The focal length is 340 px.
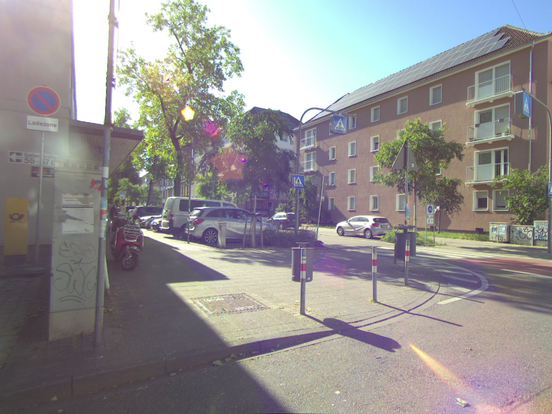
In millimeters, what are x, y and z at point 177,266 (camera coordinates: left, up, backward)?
(2218, -1288, -7719)

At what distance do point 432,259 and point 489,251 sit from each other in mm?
5214

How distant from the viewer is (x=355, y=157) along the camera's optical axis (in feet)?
115

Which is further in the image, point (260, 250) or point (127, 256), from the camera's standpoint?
point (260, 250)

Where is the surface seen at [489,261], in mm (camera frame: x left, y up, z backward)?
(-6441, -1591, -9993)

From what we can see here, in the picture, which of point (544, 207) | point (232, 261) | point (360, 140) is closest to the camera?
point (232, 261)

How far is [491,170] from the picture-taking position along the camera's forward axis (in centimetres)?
2331

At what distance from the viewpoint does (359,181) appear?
3431 centimetres

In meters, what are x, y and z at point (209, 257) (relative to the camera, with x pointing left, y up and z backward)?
(1.78, -1.31, -9.21)

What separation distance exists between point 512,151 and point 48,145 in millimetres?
25205

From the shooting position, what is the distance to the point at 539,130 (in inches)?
807

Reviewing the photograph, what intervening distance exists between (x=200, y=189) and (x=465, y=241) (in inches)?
1450

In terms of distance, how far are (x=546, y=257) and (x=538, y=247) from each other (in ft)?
13.5

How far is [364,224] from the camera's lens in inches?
842

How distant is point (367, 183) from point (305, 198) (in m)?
7.68

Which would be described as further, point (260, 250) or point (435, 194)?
point (435, 194)

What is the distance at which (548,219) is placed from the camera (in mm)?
16914

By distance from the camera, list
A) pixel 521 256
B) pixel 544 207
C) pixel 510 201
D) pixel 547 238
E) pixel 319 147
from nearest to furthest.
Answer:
1. pixel 521 256
2. pixel 547 238
3. pixel 544 207
4. pixel 510 201
5. pixel 319 147

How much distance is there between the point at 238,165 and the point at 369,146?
24543 millimetres

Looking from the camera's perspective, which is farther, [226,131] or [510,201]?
[510,201]

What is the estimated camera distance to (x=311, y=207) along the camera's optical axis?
37.1 meters

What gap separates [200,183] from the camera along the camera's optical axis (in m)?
48.4

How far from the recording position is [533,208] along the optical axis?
61.5ft
